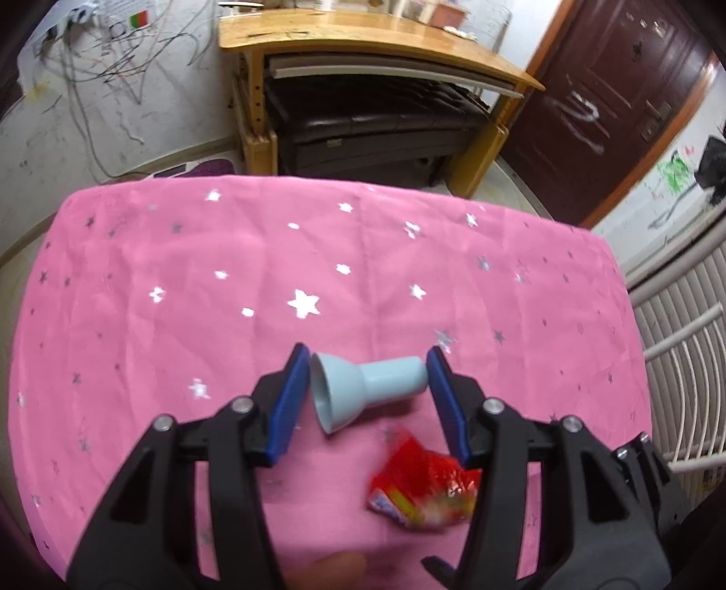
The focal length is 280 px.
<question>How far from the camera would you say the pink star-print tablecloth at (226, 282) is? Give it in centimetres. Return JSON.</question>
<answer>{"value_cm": 13.5}</answer>
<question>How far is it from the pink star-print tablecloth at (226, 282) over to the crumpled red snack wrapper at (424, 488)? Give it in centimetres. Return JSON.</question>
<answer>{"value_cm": 13.7}</answer>
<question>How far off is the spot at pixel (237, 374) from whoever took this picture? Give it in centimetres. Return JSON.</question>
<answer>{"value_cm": 11.6}</answer>
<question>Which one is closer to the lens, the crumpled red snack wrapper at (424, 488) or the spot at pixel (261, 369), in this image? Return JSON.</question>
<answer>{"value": "crumpled red snack wrapper at (424, 488)"}</answer>
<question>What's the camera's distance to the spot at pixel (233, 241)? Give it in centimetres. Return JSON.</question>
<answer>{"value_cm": 14.6}</answer>
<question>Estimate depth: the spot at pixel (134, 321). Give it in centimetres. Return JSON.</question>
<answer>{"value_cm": 11.2}</answer>
